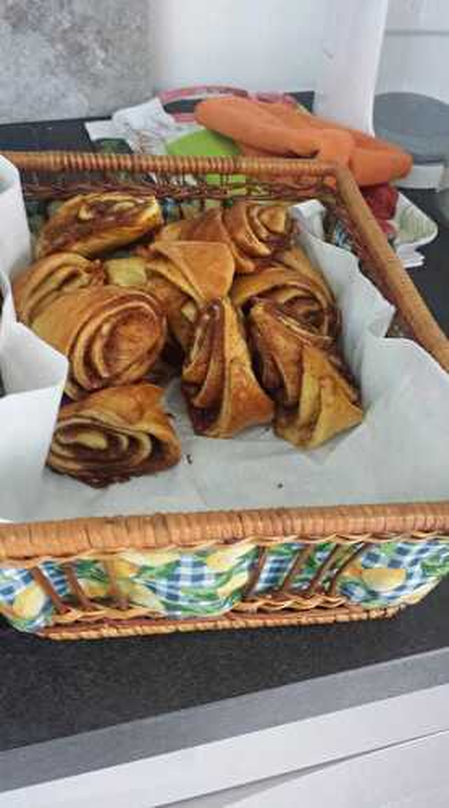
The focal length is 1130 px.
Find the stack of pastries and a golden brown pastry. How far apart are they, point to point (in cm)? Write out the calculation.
Stack of pastries: pixel (184, 328), depth ≈ 73.6 cm
Golden brown pastry: pixel (222, 375), depth ≈ 71.1 cm
Gap in the image plane ≈ 4.0 cm
Depth gap = 73.6 - 71.1 = 2.5 cm
Total distance = sqrt(gap in the image plane^2 + depth gap^2) = sqrt(4.0^2 + 2.5^2) = 4.7 cm
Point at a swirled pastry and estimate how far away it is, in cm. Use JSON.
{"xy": [239, 231], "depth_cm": 75.5}
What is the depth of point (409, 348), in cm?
68.9
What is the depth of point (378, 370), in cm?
71.8
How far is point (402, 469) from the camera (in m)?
0.666
